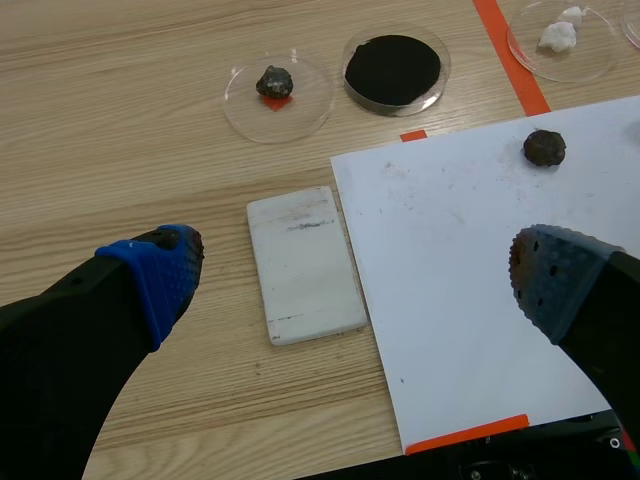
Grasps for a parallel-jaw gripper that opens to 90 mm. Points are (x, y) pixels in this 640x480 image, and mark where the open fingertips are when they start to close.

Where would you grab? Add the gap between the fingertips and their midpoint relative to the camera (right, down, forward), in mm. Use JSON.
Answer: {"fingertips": [[253, 83], [300, 94]], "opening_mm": 42, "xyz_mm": [-38, -130, 321]}

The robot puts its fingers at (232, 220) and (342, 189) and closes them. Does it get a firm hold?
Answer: No

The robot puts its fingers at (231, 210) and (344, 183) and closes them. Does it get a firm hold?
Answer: No

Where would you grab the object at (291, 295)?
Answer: [[243, 278], [363, 249]]

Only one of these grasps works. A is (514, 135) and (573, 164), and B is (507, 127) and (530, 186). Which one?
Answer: A

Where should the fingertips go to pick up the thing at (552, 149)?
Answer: [[509, 170], [572, 133]]

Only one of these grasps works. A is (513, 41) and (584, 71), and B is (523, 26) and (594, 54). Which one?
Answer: B

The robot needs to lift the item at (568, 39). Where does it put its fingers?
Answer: [[537, 31], [576, 55]]

